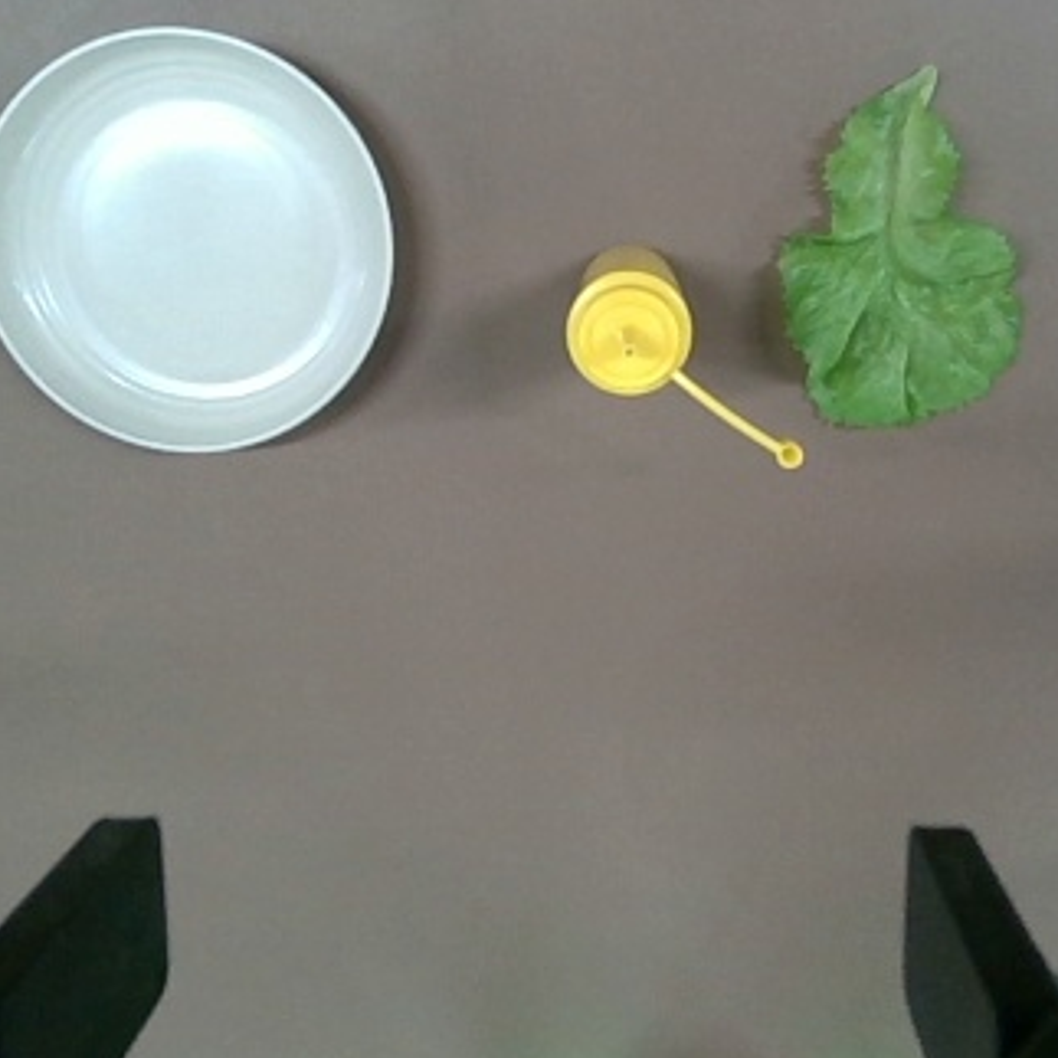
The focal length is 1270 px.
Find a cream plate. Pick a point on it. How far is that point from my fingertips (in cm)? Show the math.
Where the fingertips would meet: at (546, 856), depth ≈ 16.4 cm
Cream plate: at (181, 244), depth ≈ 60.9 cm
Forward = object depth - fingertip depth = 60.9 - 16.4 = 44.5 cm
Right of the fingertips ≈ -20.5 cm
Down from the fingertips ≈ -13.2 cm
Distance = sqrt(forward^2 + right^2 + down^2) = sqrt(44.5^2 + (-20.5)^2 + (-13.2)^2) = 50.7 cm
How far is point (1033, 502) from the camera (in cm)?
64.3
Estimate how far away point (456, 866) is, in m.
0.69
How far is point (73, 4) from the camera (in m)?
0.59
